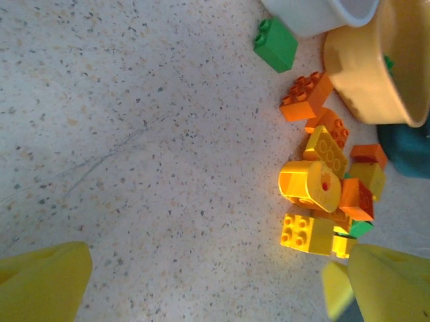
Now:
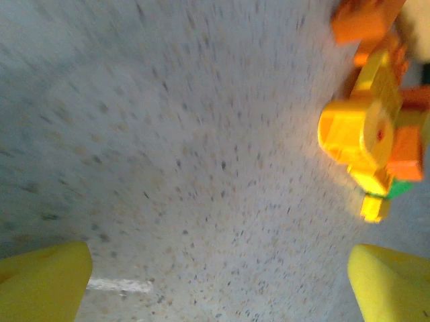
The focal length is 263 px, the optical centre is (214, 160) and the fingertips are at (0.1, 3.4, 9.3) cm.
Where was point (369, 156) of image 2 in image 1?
[318, 202]
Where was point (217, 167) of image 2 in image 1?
[197, 214]
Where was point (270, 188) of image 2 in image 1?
[241, 229]
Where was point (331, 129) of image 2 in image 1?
[290, 182]
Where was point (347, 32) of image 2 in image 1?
[293, 115]
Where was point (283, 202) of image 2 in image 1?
[253, 240]
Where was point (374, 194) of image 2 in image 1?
[340, 234]
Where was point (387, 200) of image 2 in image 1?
[351, 239]
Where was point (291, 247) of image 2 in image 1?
[264, 278]
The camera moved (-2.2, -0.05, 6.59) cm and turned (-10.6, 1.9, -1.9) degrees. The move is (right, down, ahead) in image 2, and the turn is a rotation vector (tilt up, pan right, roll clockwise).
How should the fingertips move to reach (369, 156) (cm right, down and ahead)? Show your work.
Same point in image 1: (318, 202)
Lens distortion: small
Corrected for the turn = (318, 202) rotated by (10.6, -1.9, 1.9) degrees = (306, 156)
Shift in x = 306 - 369 = -63 px
Pixels from centre = 306 - 214 = 92 px
Depth = (focal length · move right - pixels from centre · move ahead) / shift = (263 · (-2.2) - 92 · 6.59) / (-63) = (-578.6 - 606.28) / (-63) = -1184.88 / (-63) = 18.8 cm
Right of the camera ≈ 11.3 cm
Down from the camera ≈ -0.3 cm
Offset = (right, down, depth) - fingertips = (11.3, -0.3, 18.8) - (0.1, 3.4, 9.3) = (11.2, -3.7, 9.5) cm
Between the fingers? no
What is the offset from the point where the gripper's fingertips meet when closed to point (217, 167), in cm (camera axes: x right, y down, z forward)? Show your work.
Same point in image 1: (197, 214)
Lens distortion: small
Corrected for the turn = (197, 214) rotated by (10.6, -1.9, 1.9) degrees = (188, 164)
Shift in x = 188 - 217 = -29 px
Pixels from centre = 188 - 214 = -26 px
Depth = (focal length · move right - pixels from centre · move ahead) / shift = (263 · (-2.2) - (-26) · 6.59) / (-29) = (-578.6 - (-171.34)) / (-29) = -407.26 / (-29) = 14.0 cm
Right of the camera = (x - centre x) · depth / focal length = (217 - 214) · 14.0 / 263 = 0.2 cm
Down from the camera = (y - centre y) · depth / focal length = (167 - 160) · 14.0 / 263 = 0.4 cm
Offset = (right, down, depth) - fingertips = (0.2, 0.4, 14.0) - (0.1, 3.4, 9.3) = (0.1, -3.0, 4.7) cm
Between the fingers? no
